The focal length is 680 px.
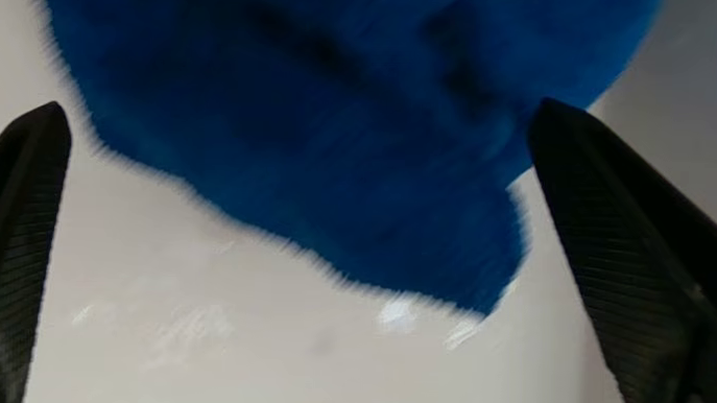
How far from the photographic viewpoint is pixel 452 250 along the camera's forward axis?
0.501 ft

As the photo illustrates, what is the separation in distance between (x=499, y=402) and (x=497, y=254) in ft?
0.422

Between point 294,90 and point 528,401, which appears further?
point 528,401

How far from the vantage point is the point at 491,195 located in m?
0.151

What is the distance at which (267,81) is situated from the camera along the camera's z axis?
0.128 m

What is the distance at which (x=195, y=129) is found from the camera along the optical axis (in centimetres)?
13.2

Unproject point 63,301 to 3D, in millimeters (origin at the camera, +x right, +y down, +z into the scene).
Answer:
(-94, 32, 206)

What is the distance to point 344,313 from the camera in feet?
0.775

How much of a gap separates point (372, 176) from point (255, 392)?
0.127m

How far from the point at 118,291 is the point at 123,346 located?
0.020 meters

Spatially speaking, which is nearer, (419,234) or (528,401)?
(419,234)

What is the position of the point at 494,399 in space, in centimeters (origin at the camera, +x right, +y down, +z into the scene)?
(4.8, 7.2, 26.6)

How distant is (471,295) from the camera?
0.528 feet

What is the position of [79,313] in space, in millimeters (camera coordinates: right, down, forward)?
(-89, 36, 209)

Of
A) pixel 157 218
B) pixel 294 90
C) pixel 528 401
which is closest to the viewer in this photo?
pixel 294 90

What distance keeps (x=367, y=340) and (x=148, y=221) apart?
8.8cm

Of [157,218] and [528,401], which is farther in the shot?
[528,401]

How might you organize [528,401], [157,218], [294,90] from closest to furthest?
[294,90] < [157,218] < [528,401]

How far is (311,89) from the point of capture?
5.07 inches

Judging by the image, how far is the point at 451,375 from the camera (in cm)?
25.7

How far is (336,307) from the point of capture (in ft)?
0.769
